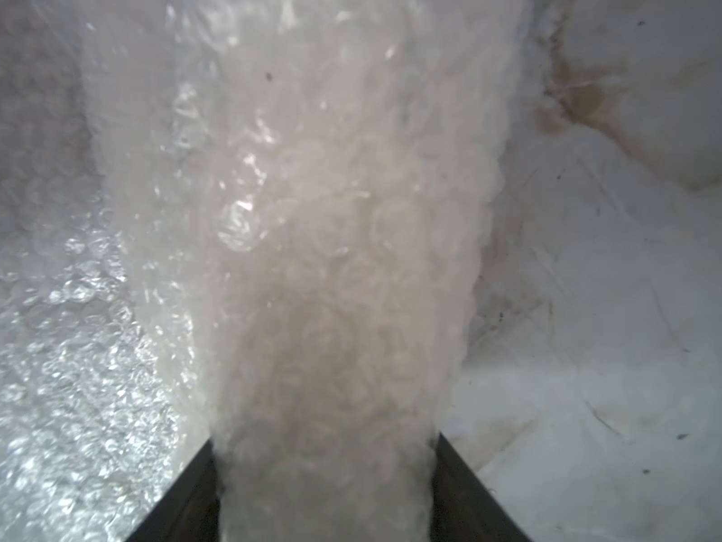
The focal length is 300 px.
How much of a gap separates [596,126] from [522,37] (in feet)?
0.134

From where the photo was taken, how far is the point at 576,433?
14.2cm

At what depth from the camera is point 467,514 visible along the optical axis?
70mm

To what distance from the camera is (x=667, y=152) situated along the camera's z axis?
12.6cm

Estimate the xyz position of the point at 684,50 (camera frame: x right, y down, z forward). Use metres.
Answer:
(0.113, -0.073, 0.121)

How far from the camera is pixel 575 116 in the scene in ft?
0.399

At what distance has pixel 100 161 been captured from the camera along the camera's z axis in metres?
0.110

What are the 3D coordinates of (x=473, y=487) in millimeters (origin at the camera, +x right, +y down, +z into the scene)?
(25, 46, 73)

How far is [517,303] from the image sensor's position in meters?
0.131

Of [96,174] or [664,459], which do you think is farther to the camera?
[664,459]

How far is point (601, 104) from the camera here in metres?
0.121

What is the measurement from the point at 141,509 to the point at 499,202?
0.683ft

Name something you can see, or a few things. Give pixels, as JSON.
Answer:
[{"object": "cream-white vase", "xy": [335, 290]}]

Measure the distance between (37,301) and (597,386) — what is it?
24.2 centimetres

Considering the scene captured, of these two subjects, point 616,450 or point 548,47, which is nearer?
point 548,47

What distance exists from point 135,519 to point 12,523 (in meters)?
0.065

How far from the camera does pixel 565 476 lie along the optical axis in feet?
0.476

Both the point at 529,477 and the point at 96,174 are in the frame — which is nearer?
the point at 96,174
